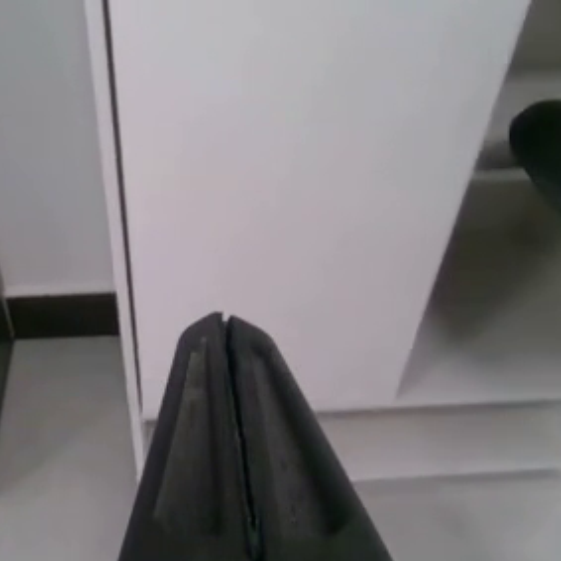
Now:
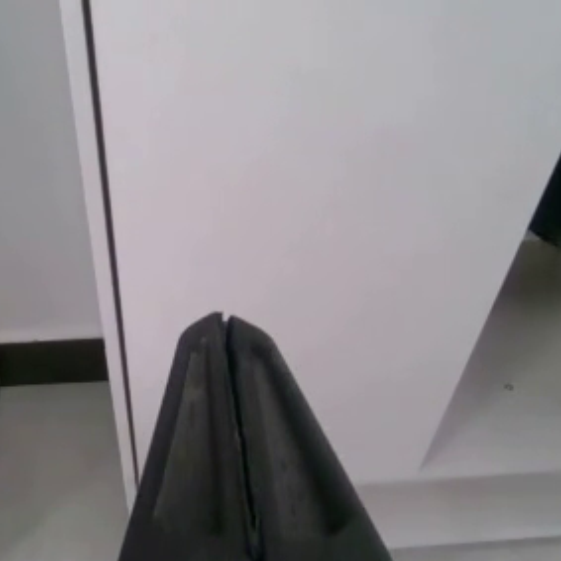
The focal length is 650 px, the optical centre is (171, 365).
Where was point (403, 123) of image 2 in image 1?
[363, 60]
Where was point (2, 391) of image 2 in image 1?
[17, 343]
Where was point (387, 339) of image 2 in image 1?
[359, 263]
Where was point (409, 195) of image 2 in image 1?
[371, 125]
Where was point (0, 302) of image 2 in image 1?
[19, 257]
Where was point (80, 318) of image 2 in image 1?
[93, 274]
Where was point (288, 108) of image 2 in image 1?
[266, 45]
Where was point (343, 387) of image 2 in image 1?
[323, 310]
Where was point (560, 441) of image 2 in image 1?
[524, 374]
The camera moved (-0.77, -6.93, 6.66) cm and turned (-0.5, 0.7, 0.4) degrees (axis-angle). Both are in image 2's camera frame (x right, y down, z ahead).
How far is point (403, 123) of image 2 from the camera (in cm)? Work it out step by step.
Match in image 1: (363, 60)
Lens distortion: small
With the camera's turn undone = (363, 60) rotated by (0.5, -0.7, -0.4) degrees = (353, 53)
Parallax in y = 53 - 123 = -70 px
Pixels from centre = 53 - 365 = -312 px
Depth = (focal length * move down - pixels from centre * move ahead) / parallax = (650 * (-6.93) - (-312) * 6.66) / (-70) = (-4504.5 - (-2077.92)) / (-70) = -2426.58 / (-70) = 34.7 cm
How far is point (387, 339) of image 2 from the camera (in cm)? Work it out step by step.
Match in image 1: (359, 263)
Lens distortion: small
With the camera's turn undone = (359, 263) rotated by (0.5, -0.7, -0.4) degrees = (350, 256)
Parallax in y = 256 - 339 = -83 px
Pixels from centre = 256 - 365 = -109 px
Depth = (focal length * move down - pixels from centre * move ahead) / parallax = (650 * (-6.93) - (-109) * 6.66) / (-83) = (-4504.5 - (-725.94)) / (-83) = -3778.56 / (-83) = 45.5 cm
